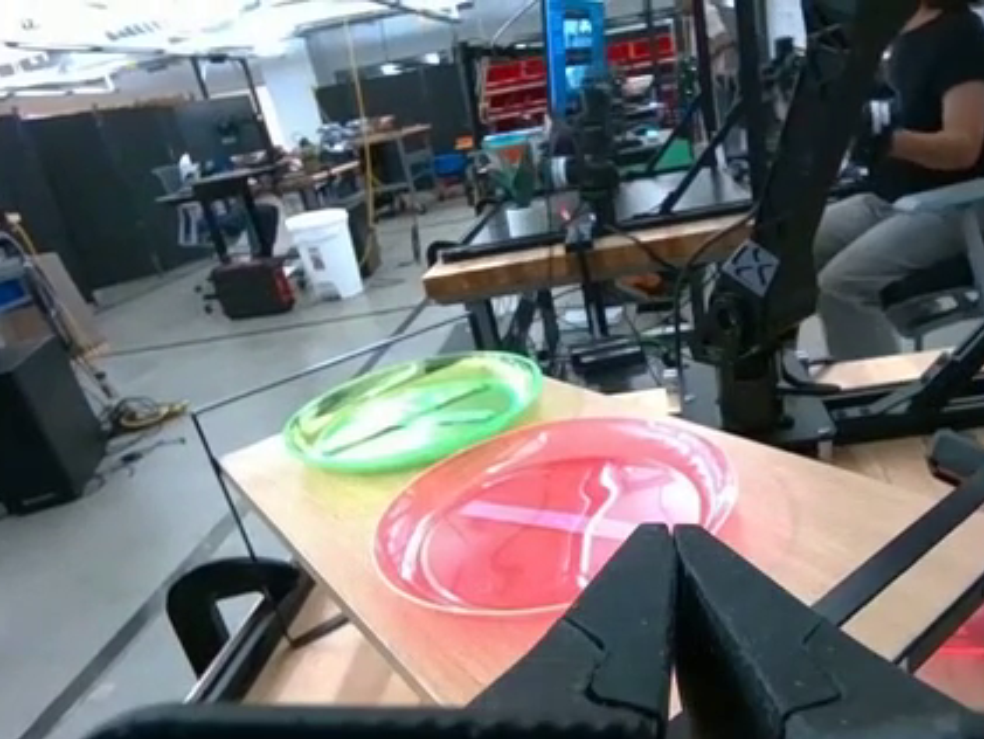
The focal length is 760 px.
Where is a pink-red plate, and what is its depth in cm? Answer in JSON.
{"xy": [506, 525], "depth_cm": 33.2}
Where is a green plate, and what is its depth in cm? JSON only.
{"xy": [407, 412], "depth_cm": 46.3}
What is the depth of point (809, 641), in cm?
6.9
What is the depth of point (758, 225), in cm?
57.5
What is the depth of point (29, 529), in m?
2.733
